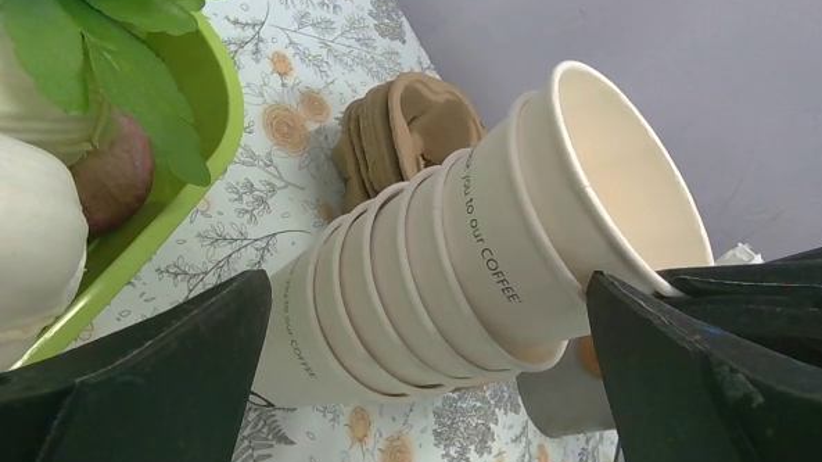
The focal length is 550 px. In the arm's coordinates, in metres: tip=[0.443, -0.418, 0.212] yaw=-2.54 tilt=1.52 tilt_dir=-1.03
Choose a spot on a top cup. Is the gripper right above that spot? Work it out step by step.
Top cup: at (605, 163)
Going straight down, the gripper lands at: (128, 410)
Offset right in the image: about 0.062 m
Offset up in the image: about 0.066 m
Image right, in the arm's axes = (cos(yaw), sin(yaw)) = (cos(-2.54), sin(-2.54)) = (-0.824, -0.566)
Image up, in the arm's axes = (-sin(yaw), cos(yaw)) = (0.566, -0.824)
Move = offset right * image right + offset up * image up = 0.062 * (-0.824, -0.566) + 0.066 * (0.566, -0.824) = (-0.014, -0.089) m
Goal = tip + move = (0.443, -0.418) + (-0.014, -0.089) = (0.429, -0.507) m
Length of the move = sqrt((-0.014)^2 + (-0.089)^2) = 0.090 m
Lined up (within 0.02 m)? 0.090 >= 0.02, so no
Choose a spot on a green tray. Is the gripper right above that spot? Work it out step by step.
Green tray: at (201, 65)
Going straight down, the gripper lands at: (128, 410)
Offset right in the image: about -0.045 m, after correcting for the viewing angle (in raw pixels, the point is right of the landing spot)
Offset up in the image: about 0.141 m
Image right, in the arm's axes = (cos(yaw), sin(yaw)) = (cos(-2.54), sin(-2.54)) = (-0.824, -0.566)
Image up, in the arm's axes = (-sin(yaw), cos(yaw)) = (0.566, -0.824)
Move = offset right * image right + offset up * image up = -0.045 * (-0.824, -0.566) + 0.141 * (0.566, -0.824) = (0.117, -0.091) m
Goal = tip + move = (0.443, -0.418) + (0.117, -0.091) = (0.560, -0.509) m
Length of the move = sqrt(0.117^2 + (-0.091)^2) = 0.148 m
Lined up (within 0.02 m)? 0.148 >= 0.02, so no
